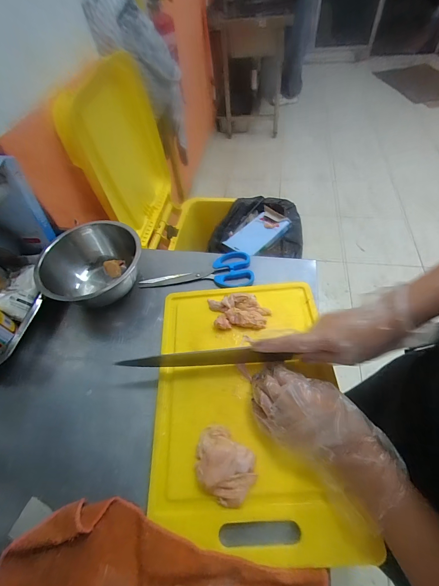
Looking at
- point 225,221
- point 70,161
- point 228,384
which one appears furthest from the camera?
point 225,221

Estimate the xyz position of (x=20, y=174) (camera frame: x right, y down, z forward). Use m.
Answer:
(-0.336, -0.200, 0.467)

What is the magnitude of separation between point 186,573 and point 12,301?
17.90 inches

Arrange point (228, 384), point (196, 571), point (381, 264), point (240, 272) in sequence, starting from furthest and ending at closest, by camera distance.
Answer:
point (381, 264) → point (240, 272) → point (228, 384) → point (196, 571)

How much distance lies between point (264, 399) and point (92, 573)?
0.827ft

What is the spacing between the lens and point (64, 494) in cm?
33.2

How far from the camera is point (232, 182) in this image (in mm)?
2059

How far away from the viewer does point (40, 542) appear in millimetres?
298

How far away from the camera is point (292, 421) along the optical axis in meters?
0.30

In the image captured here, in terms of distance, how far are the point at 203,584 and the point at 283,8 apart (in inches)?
118.62

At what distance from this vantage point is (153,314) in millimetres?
478

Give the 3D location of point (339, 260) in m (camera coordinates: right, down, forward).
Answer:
(0.681, -0.188, 1.566)

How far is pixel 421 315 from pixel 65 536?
0.45m

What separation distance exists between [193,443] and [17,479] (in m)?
0.23

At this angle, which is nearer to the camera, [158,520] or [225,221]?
[158,520]

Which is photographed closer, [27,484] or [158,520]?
[158,520]

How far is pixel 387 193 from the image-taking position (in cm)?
190.0

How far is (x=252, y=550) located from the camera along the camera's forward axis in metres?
0.29

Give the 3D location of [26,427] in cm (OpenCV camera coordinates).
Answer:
(-27.6, 19.2, 39.7)

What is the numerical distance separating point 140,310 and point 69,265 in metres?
0.14

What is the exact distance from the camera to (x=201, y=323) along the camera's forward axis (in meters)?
0.44

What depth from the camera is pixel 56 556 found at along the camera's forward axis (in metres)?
0.30

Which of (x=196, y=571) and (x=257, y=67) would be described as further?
(x=257, y=67)
